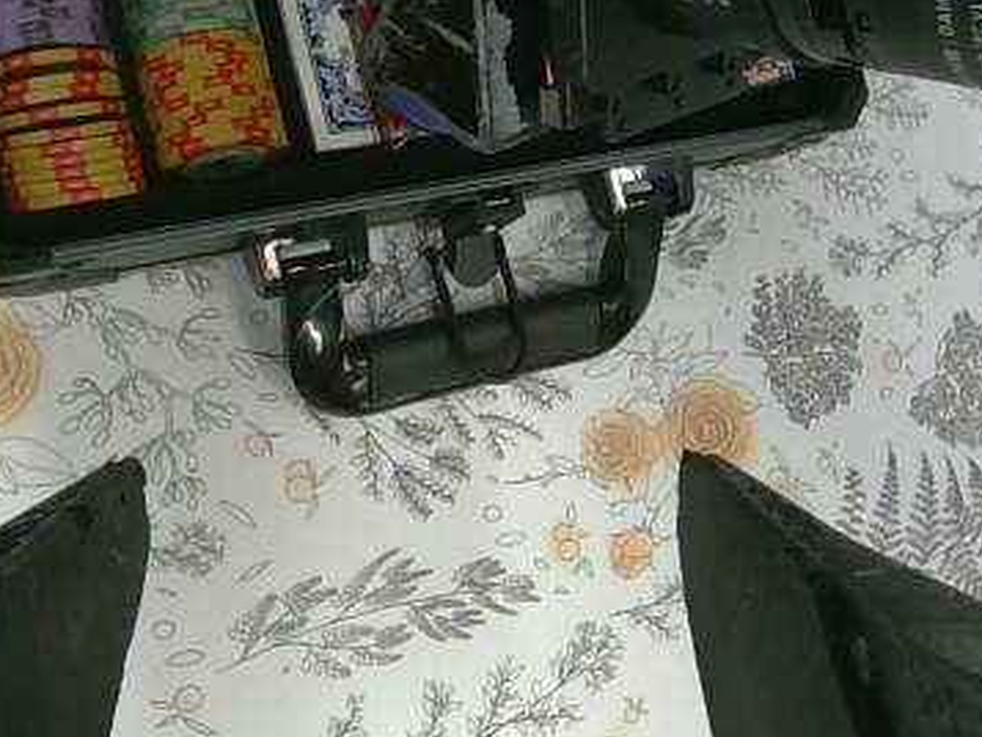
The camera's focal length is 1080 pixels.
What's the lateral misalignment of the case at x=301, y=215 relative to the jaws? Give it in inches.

Left by 1.3 in

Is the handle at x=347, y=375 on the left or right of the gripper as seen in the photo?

Left

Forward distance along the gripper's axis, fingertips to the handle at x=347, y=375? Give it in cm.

~13.2 cm

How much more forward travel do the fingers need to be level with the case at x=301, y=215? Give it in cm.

~14.8 cm

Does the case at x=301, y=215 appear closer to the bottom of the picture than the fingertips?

No

